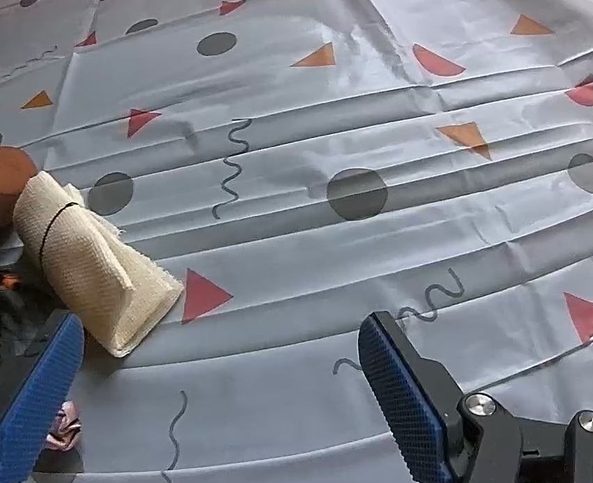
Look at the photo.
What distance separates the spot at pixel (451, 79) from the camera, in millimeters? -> ~243 mm
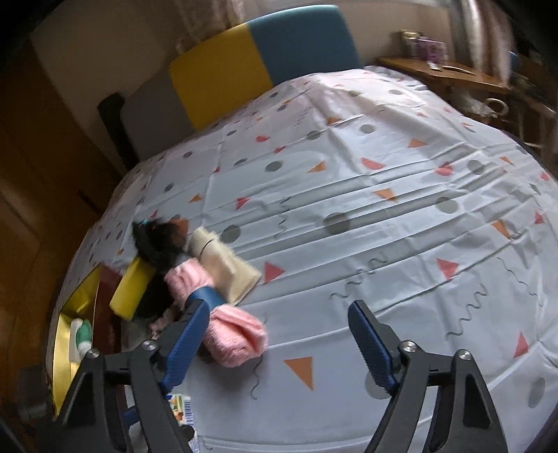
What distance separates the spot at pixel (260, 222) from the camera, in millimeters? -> ~275 mm
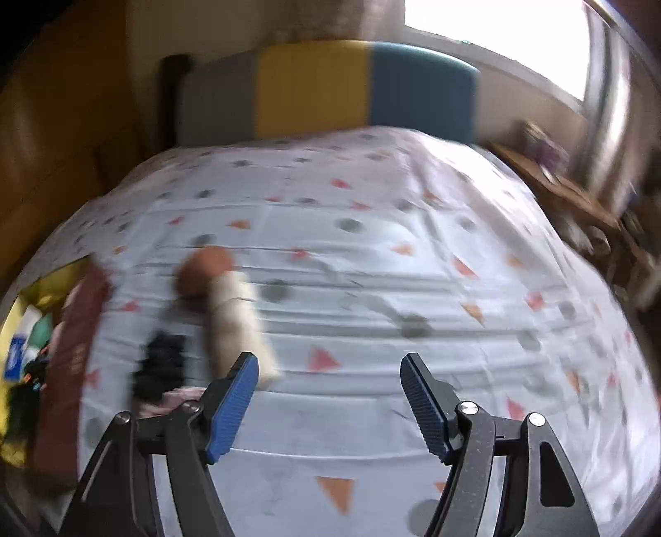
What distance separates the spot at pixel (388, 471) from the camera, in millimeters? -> ~141 mm
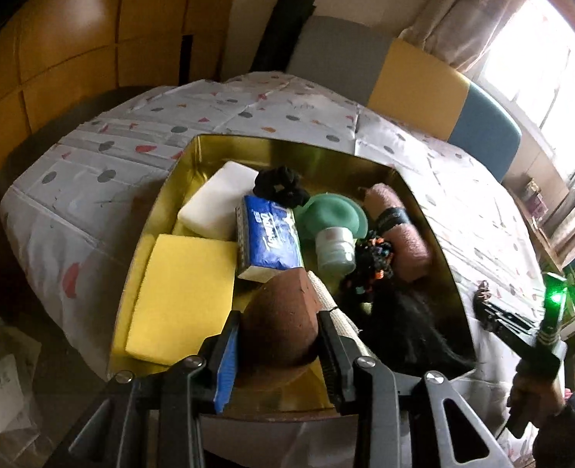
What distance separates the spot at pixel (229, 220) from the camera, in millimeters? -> ~214 mm
